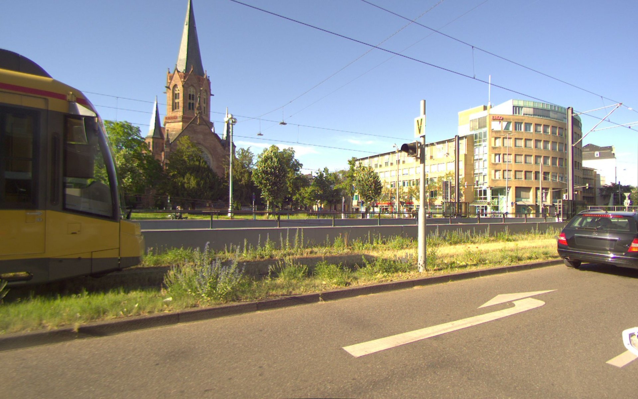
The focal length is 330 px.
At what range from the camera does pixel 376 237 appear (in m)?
11.8

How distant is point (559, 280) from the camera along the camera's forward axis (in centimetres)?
662

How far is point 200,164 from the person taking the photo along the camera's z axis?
6507 cm

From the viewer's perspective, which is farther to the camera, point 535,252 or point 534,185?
point 534,185

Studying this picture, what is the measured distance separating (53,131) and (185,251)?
3.83 meters

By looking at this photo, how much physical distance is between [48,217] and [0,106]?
148 centimetres

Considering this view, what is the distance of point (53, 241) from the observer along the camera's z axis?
4588mm

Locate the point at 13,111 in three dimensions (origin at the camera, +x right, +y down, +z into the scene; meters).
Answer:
(-4.07, -1.13, 4.39)

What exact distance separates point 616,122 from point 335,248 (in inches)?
712

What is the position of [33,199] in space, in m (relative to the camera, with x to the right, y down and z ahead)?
(-3.91, 0.00, 4.52)

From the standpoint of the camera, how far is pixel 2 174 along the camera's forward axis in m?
4.29

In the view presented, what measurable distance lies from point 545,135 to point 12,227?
305 feet

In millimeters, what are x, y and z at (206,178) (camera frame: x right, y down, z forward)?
(-21916, -3958, 63943)

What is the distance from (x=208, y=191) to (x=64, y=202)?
61626 mm

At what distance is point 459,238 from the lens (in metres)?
12.9

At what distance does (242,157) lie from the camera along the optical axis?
71.6 meters

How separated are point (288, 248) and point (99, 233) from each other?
5089mm

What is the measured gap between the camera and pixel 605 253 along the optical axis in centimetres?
710

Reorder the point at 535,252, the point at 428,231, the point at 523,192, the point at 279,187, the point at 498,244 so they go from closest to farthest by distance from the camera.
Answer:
the point at 535,252 < the point at 498,244 < the point at 428,231 < the point at 279,187 < the point at 523,192

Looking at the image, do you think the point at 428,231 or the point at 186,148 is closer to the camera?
the point at 428,231

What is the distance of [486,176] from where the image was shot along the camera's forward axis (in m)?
72.7

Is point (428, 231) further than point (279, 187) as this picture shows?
No

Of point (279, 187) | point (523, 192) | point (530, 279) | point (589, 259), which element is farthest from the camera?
point (523, 192)
